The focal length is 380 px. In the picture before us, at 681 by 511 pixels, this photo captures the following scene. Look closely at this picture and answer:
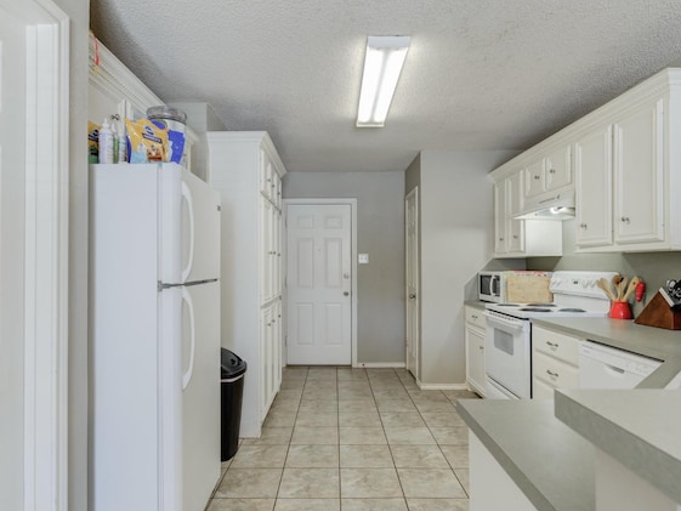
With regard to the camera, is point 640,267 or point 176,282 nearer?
point 176,282

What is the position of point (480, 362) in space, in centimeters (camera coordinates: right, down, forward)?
(123, 94, 343)

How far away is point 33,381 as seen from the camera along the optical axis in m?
1.18

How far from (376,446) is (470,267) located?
6.48 ft

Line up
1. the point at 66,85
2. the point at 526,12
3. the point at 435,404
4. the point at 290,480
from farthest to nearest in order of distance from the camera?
the point at 435,404, the point at 290,480, the point at 526,12, the point at 66,85

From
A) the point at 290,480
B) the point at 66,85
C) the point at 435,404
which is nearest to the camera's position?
the point at 66,85

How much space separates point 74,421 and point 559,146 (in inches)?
128

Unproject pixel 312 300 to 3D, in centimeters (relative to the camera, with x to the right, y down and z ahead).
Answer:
(-35, 56, 479)

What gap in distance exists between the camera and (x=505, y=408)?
40.0 inches

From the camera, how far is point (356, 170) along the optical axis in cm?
473

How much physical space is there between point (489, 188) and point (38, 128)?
365 centimetres

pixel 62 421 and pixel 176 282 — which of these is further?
pixel 176 282

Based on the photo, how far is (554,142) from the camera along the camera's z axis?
2.89m

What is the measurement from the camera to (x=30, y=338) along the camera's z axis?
118cm

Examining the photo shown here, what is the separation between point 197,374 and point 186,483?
17.5 inches

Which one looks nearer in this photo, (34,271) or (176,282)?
(34,271)

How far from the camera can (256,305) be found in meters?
2.81

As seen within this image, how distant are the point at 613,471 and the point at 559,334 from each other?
83.3 inches

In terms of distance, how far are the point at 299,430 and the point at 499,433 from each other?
7.73 ft

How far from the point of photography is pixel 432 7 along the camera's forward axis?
5.63ft

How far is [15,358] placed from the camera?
115 cm

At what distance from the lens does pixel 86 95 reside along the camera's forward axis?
1.39 meters

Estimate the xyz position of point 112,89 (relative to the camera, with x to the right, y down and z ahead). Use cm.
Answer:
(-114, -83, 189)
